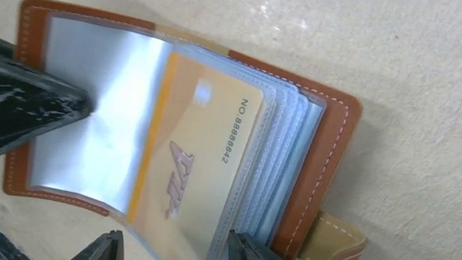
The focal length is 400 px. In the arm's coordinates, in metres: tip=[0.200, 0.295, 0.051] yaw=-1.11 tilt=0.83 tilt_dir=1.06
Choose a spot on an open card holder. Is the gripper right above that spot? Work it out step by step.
Open card holder: at (337, 135)
Spot straight below the gripper: (195, 214)
Gap right in the image ~ 0.052 m
Gap up in the image ~ 0.035 m
Image right, in the arm's axes = (cos(yaw), sin(yaw)) = (cos(-1.11), sin(-1.11)) = (0.445, -0.896)
Image up, in the arm's axes = (-sin(yaw), cos(yaw)) = (0.896, 0.445)
Move = gap right * image right + gap up * image up = 0.052 * (0.445, -0.896) + 0.035 * (0.896, 0.445) = (0.055, -0.031) m
Goal = tip + move = (0.200, 0.295) + (0.055, -0.031) = (0.255, 0.264) m
Distance to move = sqrt(0.055**2 + (-0.031)**2) = 0.063 m
Lined up (within 0.02 m)? 0.063 >= 0.02, so no
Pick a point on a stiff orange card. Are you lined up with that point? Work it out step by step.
Stiff orange card: at (198, 158)
Spot straight below the gripper: (195, 214)
Gap right in the image ~ 0.000 m
Gap up in the image ~ 0.022 m
Image right, in the arm's axes = (cos(yaw), sin(yaw)) = (cos(-1.11), sin(-1.11)) = (0.445, -0.896)
Image up, in the arm's axes = (-sin(yaw), cos(yaw)) = (0.896, 0.445)
Move = gap right * image right + gap up * image up = 0.000 * (0.445, -0.896) + 0.022 * (0.896, 0.445) = (0.020, 0.010) m
Goal = tip + move = (0.200, 0.295) + (0.020, 0.010) = (0.220, 0.305) m
Distance to move = sqrt(0.020**2 + 0.010**2) = 0.022 m
Lined up (within 0.02 m)? 0.022 >= 0.02, so no
